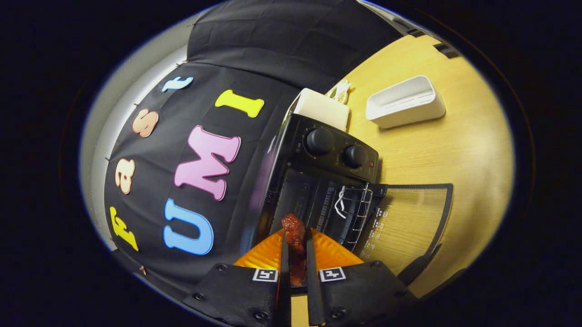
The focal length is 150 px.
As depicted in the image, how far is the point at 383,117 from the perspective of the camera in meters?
0.221

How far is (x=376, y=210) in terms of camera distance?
22.4cm

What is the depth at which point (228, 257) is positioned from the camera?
1.892 ft

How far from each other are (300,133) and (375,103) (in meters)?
0.216

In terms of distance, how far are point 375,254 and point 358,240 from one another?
51 millimetres

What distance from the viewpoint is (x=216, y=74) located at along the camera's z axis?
78.3 centimetres

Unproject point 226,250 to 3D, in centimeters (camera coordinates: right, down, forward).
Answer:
(-35.0, 46.8, 58.8)

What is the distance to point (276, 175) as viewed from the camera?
6.81 inches

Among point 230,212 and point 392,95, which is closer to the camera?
point 392,95

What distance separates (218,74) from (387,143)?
1.212 metres

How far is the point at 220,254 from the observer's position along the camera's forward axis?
22.45 inches

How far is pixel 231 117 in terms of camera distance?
0.752 metres

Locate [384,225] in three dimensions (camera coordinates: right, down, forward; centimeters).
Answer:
(14.6, 10.7, 19.6)

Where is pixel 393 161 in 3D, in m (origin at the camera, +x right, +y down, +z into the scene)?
(0.177, -0.015, 0.227)

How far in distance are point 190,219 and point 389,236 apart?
80.3 centimetres

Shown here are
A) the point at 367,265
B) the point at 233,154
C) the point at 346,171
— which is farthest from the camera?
the point at 233,154

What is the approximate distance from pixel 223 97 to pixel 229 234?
0.914m

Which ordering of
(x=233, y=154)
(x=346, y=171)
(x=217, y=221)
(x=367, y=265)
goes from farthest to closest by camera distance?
1. (x=233, y=154)
2. (x=217, y=221)
3. (x=346, y=171)
4. (x=367, y=265)

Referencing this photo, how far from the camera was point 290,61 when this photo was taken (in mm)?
755

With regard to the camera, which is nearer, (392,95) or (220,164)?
(392,95)

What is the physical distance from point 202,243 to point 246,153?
1.968 ft

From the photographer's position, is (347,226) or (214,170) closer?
(347,226)

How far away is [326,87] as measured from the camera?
2.936 feet
